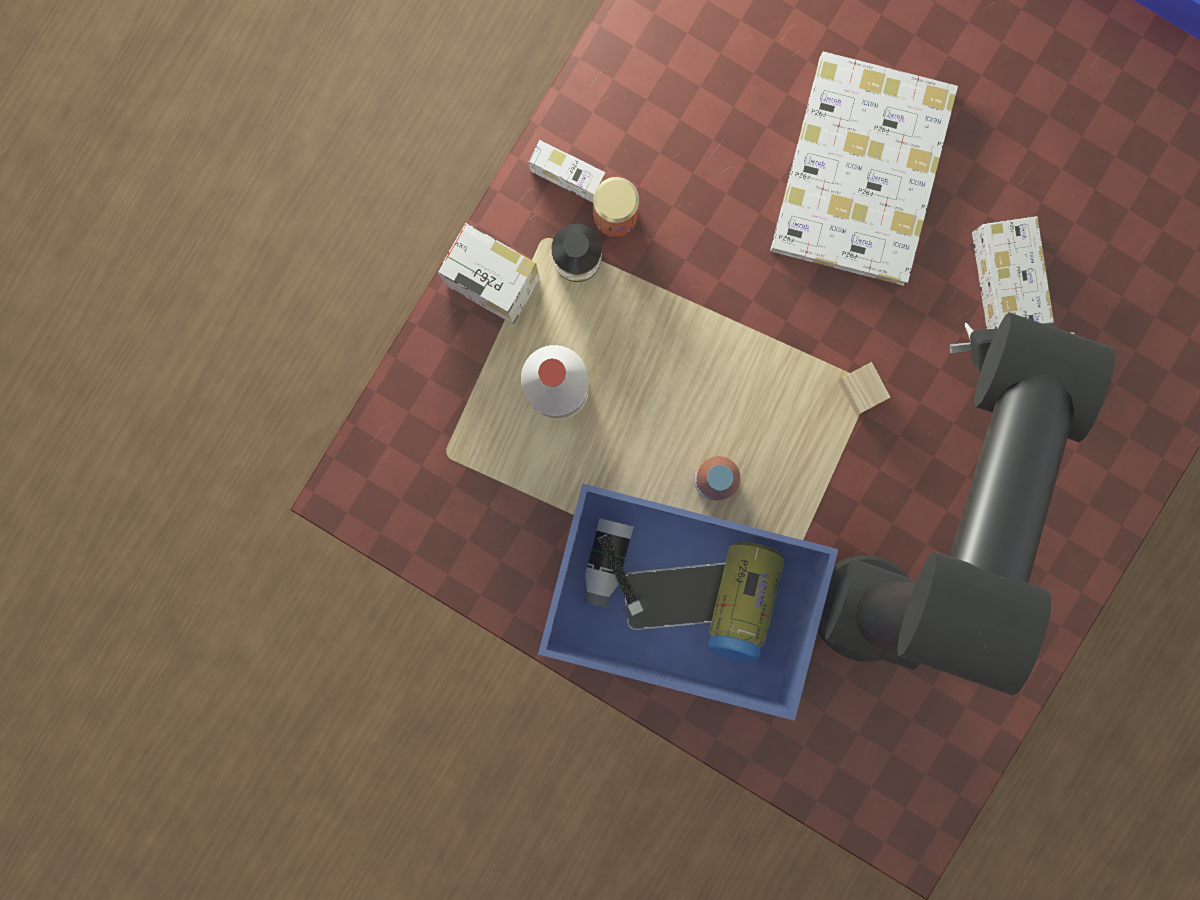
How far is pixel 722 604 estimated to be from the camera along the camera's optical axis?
8.207ft

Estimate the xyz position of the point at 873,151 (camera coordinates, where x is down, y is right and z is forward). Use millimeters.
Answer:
(-360, 330, 2559)

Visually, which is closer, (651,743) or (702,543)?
(702,543)

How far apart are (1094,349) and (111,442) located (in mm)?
1880

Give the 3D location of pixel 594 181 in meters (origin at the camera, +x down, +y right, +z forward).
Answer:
(-0.319, -0.007, 2.523)

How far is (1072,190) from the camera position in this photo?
102.08 inches

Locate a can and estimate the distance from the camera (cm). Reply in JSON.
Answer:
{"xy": [616, 206], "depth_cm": 245.8}

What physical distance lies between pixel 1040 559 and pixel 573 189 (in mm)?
723

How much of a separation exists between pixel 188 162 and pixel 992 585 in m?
1.977

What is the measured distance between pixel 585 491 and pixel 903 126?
600 millimetres

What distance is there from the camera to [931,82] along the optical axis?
2561 millimetres

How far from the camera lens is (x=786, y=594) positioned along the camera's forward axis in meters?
2.574

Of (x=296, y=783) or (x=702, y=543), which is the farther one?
(x=296, y=783)

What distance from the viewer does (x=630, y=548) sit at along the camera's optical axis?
8.450 feet

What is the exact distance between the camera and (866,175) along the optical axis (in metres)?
2.558

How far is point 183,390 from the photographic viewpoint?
341.6 centimetres

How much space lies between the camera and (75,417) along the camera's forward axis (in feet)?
11.204
